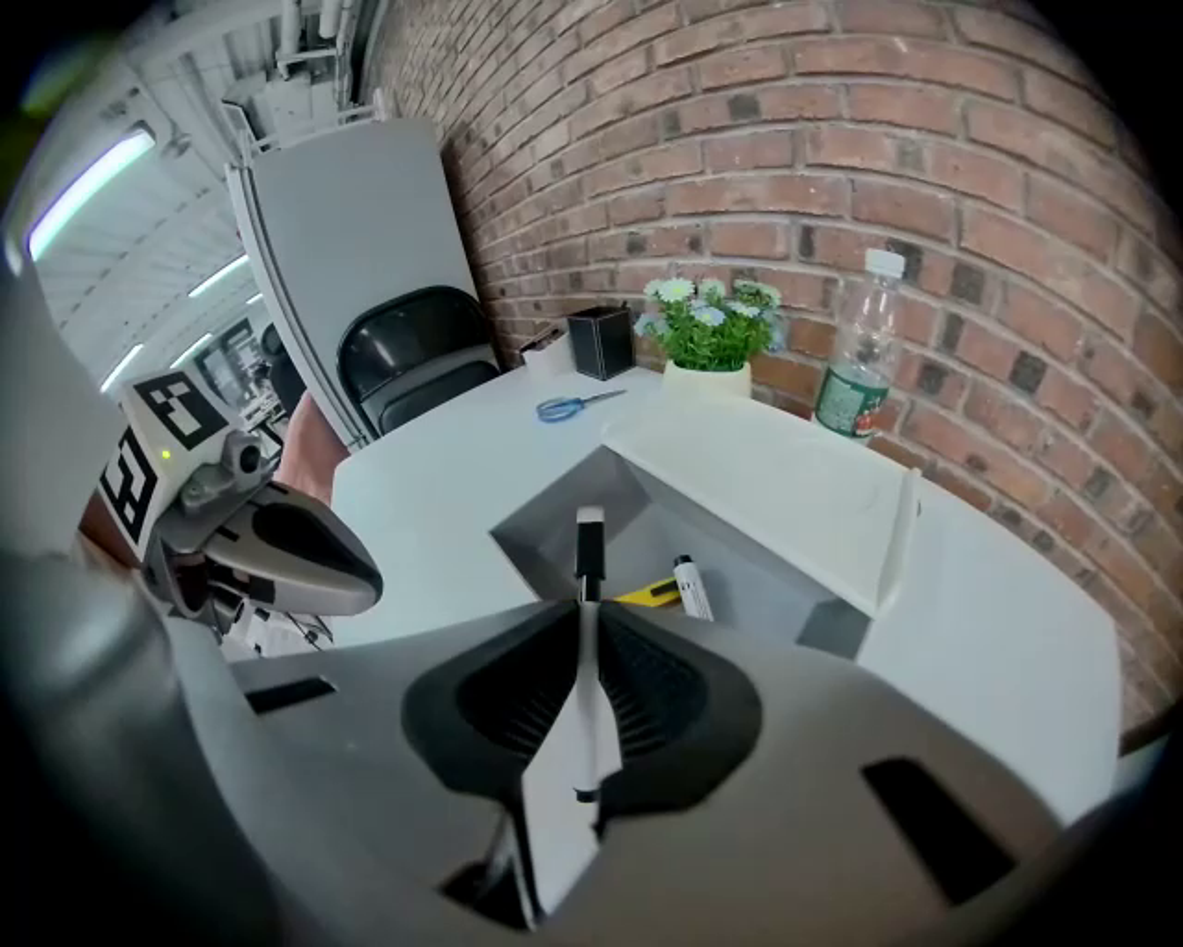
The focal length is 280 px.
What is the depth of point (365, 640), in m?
0.195
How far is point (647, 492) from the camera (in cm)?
26.3
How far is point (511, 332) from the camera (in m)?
0.869
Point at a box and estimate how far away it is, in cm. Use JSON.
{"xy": [601, 333], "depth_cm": 45.8}
